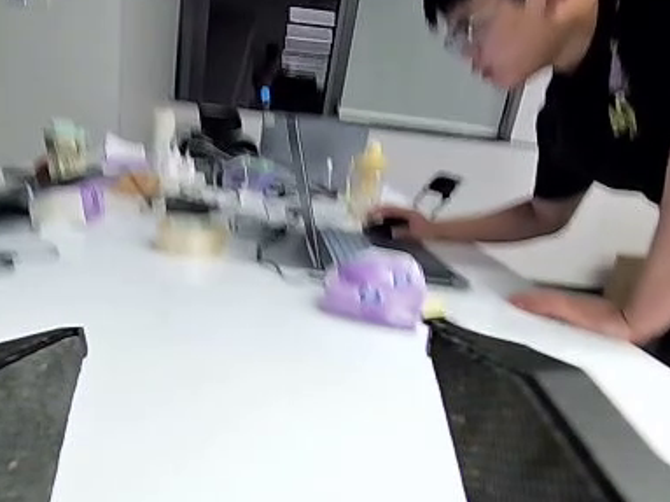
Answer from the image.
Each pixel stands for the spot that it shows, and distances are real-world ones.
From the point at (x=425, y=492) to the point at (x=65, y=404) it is 12.4 inches.
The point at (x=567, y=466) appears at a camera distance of 2.4 inches.
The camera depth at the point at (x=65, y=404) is 3.4 inches.
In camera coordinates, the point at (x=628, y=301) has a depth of 29.0 inches.
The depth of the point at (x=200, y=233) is 31.4 inches.
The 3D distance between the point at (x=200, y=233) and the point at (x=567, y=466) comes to 30.4 inches.
